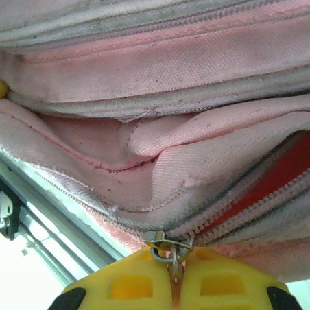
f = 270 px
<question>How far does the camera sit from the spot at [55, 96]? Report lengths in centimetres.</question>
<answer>12.3 cm</answer>
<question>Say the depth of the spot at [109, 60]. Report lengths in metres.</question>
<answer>0.114 m</answer>
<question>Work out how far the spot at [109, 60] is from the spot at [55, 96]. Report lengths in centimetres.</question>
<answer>3.0 cm</answer>
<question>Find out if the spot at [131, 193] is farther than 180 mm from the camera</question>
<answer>Nope</answer>
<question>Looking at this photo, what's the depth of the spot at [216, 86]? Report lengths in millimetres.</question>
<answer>91 mm</answer>
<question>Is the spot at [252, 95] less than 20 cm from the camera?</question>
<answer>Yep</answer>
